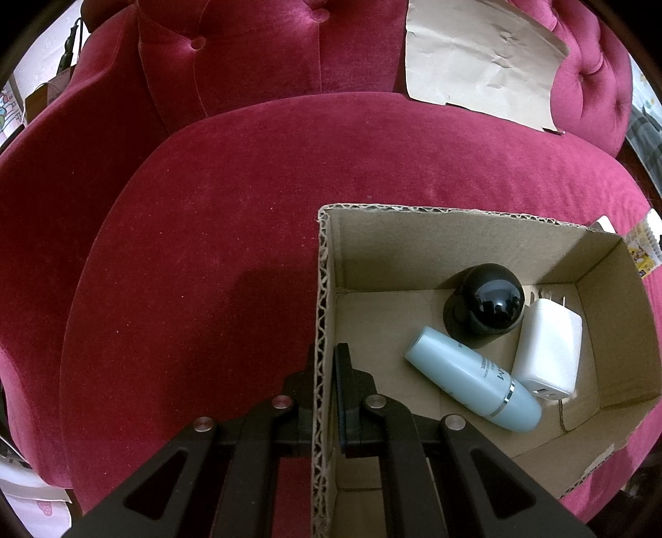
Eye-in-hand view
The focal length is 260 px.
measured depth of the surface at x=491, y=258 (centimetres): 11
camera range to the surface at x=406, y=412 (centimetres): 7
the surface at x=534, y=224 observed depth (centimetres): 9
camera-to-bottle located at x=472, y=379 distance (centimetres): 10
